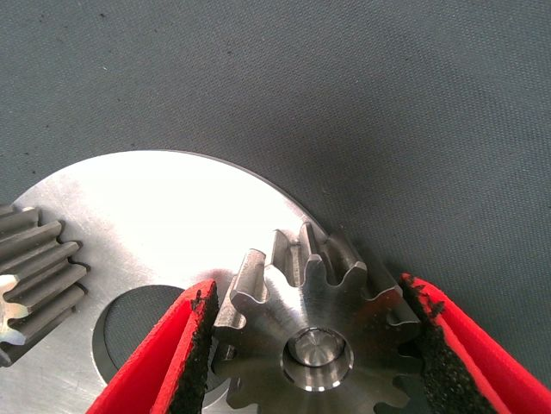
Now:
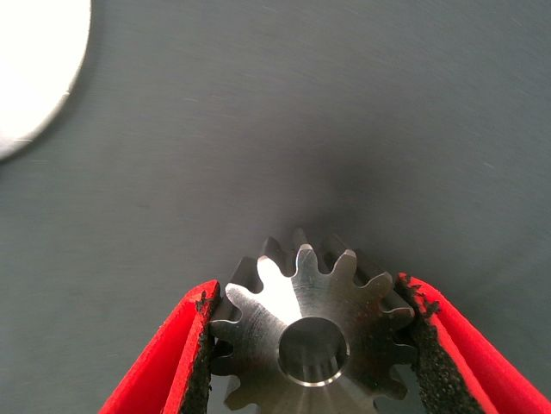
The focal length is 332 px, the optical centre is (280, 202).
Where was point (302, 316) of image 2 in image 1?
moved
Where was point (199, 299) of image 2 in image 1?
on the gripper
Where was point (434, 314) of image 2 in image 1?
on the gripper
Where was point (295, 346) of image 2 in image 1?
moved
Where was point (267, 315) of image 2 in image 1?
moved
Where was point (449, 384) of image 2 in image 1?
on the gripper
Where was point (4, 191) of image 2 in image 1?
out of view
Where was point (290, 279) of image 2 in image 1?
moved
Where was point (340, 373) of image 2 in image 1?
moved
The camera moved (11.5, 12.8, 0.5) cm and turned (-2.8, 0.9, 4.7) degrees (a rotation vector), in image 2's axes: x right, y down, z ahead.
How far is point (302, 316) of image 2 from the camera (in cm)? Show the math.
Match in image 1: it moved, so can't triangulate
Estimated depth ~ 7.5 cm
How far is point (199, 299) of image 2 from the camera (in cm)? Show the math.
Match in image 1: it moves with the camera, so can't triangulate
Estimated depth ~ 7.9 cm
